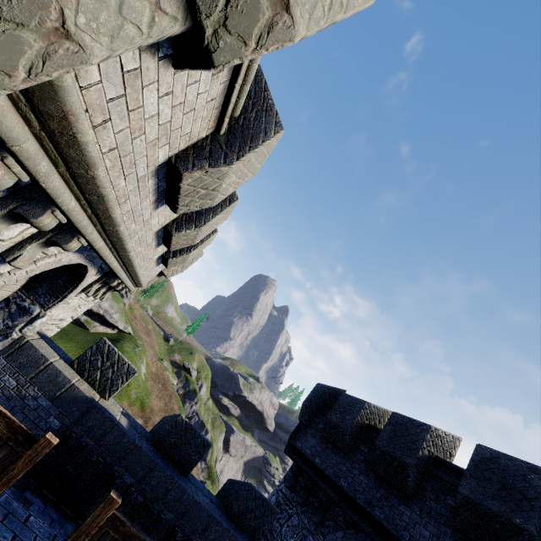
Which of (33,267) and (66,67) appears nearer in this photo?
(66,67)

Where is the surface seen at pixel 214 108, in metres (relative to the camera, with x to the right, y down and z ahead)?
(-0.66, -1.89, 3.16)

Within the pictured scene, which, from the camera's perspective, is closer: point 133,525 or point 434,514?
point 133,525

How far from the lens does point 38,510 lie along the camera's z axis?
5.28m

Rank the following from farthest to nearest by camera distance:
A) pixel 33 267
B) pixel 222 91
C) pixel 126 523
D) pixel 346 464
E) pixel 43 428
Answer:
pixel 346 464 → pixel 43 428 → pixel 33 267 → pixel 126 523 → pixel 222 91

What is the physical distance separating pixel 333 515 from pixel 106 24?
1160 centimetres

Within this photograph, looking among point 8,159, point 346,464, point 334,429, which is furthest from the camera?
point 334,429

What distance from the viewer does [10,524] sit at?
11.2 feet

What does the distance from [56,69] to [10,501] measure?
208 inches

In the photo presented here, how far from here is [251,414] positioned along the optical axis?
79.2 metres

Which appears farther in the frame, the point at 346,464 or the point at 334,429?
the point at 334,429

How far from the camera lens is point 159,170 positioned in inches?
136

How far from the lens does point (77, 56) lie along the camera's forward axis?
142cm

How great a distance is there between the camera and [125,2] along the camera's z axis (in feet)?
4.76

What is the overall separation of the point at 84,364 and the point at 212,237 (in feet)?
16.0

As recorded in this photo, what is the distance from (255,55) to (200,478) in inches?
2178

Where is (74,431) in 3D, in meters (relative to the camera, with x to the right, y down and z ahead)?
(-4.43, 3.65, 6.12)

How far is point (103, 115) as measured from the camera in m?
2.05

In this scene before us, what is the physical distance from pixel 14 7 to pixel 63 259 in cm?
426

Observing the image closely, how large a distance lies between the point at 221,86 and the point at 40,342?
727 cm

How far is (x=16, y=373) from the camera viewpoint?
5977 mm

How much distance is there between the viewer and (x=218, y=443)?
204 ft

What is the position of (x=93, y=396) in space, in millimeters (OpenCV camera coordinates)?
(-4307, 3073, 6578)
